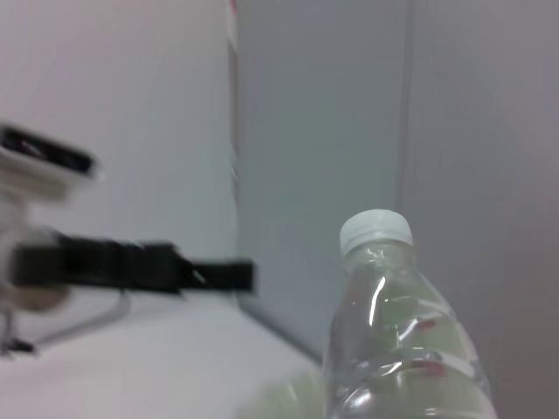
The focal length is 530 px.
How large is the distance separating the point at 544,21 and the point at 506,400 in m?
0.354

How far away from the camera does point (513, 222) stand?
1.627 ft

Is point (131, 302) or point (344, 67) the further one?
point (131, 302)

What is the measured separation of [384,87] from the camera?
2.003 feet

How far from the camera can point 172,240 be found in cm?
90.4

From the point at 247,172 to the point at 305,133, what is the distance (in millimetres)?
181

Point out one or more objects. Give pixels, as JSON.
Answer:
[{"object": "bottle", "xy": [403, 340]}]

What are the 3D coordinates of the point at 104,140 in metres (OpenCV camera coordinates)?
(-0.274, -0.107, 0.805)

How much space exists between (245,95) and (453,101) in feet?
1.372

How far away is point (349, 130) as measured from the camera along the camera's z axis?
670mm

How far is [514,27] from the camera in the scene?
1.548 ft

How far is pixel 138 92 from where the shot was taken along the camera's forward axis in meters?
0.819

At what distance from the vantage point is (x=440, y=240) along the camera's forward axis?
22.39 inches

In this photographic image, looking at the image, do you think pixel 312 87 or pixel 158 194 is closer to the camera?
pixel 312 87

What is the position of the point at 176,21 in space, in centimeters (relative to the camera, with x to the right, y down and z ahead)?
(-16.9, -29.6, 83.1)

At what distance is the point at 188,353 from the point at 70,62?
1.478ft

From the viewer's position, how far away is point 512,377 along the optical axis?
516 millimetres

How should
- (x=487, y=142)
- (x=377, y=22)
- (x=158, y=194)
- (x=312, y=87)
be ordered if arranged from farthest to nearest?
(x=158, y=194)
(x=312, y=87)
(x=377, y=22)
(x=487, y=142)
